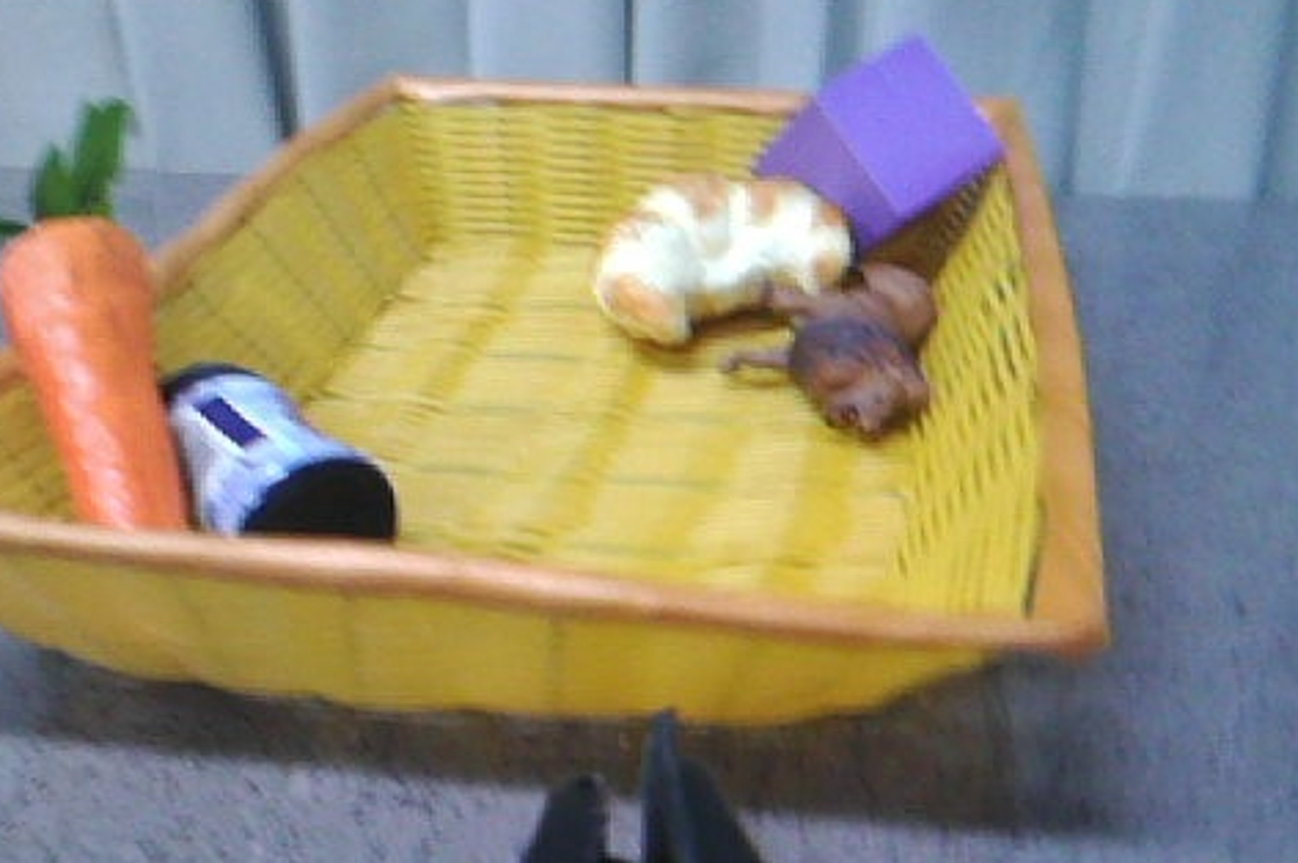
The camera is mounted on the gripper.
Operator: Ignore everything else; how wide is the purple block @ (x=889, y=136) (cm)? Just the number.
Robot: 6.7
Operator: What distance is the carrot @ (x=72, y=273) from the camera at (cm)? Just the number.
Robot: 36.7
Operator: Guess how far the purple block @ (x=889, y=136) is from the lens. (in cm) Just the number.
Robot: 50.4
